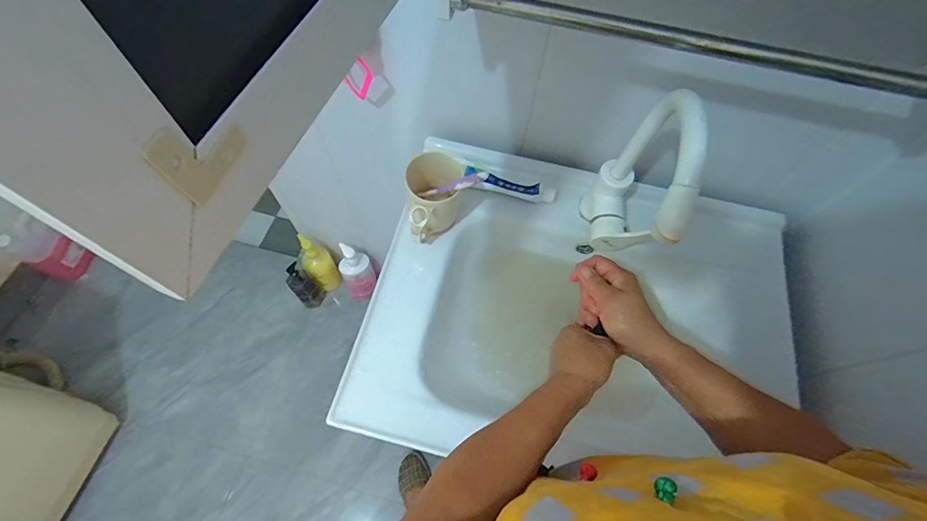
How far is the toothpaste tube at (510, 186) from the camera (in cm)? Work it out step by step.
Opposite edges: (465, 175), (556, 197)
Real size ≈ 15.2 cm
Size in the image = √((556 − 465)² + (197 − 175)²) = 94 px
Focal length ≈ 420 px
Depth = focal length × real size ÷ size in the image = 420 × 15.2 ÷ 94 = 67.9 cm
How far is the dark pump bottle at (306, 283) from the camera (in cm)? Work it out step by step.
Opposite edges: (286, 268), (320, 305)
Real size ≈ 15.5 cm
Size in the image = √((320 − 286)² + (305 − 268)²) = 50 px
Depth = focal length × real size ÷ size in the image = 420 × 15.5 ÷ 50 = 130.2 cm
